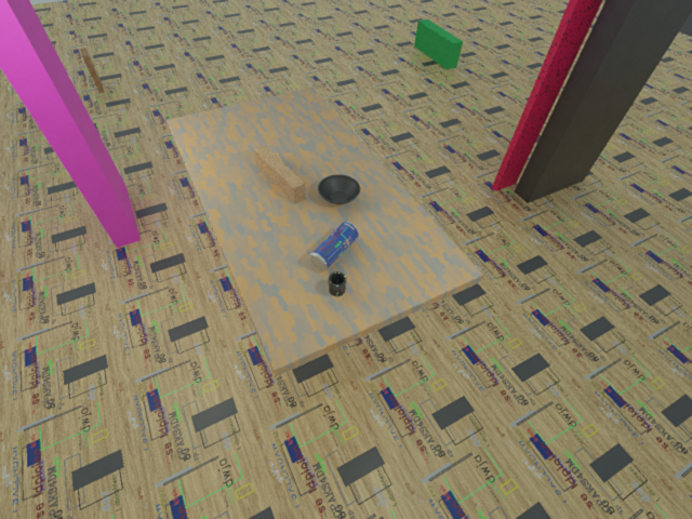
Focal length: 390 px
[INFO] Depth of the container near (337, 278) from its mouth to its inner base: 3.7 centimetres
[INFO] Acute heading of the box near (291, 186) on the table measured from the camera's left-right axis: 52°
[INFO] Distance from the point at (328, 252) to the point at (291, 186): 23.9 centimetres
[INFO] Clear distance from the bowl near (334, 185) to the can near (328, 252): 7.3 centimetres
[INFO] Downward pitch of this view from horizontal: 51°
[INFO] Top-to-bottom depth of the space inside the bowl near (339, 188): 3.2 centimetres
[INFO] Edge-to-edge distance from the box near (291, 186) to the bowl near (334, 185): 3.4 centimetres
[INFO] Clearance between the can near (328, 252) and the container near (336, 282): 2.8 centimetres
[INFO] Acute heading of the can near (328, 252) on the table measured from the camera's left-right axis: 54°
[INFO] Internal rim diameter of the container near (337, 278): 3.2 centimetres
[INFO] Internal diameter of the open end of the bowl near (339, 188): 10.9 centimetres
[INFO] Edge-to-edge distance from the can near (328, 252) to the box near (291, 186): 15.6 centimetres
